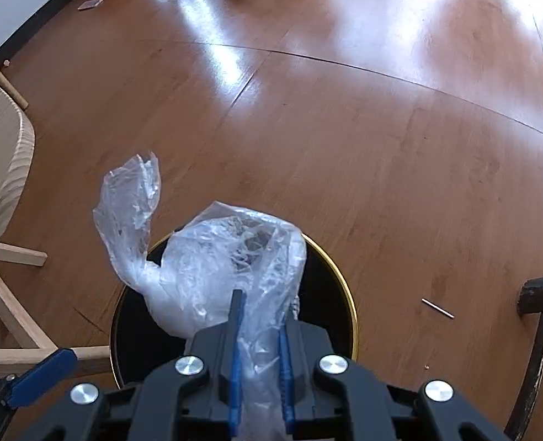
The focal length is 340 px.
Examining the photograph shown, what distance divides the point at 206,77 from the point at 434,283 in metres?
0.737

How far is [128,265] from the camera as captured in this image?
0.138 metres

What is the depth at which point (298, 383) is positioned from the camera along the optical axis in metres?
0.075

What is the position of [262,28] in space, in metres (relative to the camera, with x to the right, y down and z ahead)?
(-0.024, -0.585, 0.911)

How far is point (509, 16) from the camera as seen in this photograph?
83.0 cm

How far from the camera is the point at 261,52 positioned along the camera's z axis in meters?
0.852

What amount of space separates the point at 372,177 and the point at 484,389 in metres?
0.441

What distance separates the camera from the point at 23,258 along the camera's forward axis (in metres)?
0.592

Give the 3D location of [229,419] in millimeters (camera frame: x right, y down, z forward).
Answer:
(-9, 44, 65)

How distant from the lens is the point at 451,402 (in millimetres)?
61

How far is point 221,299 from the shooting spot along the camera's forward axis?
0.123 meters

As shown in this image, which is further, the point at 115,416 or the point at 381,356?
the point at 381,356

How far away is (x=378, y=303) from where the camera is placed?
1.705 feet

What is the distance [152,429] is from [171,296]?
0.255ft

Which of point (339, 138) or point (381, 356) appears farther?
point (339, 138)

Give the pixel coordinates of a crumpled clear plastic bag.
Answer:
(204, 266)

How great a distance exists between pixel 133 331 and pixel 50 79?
124.4 centimetres
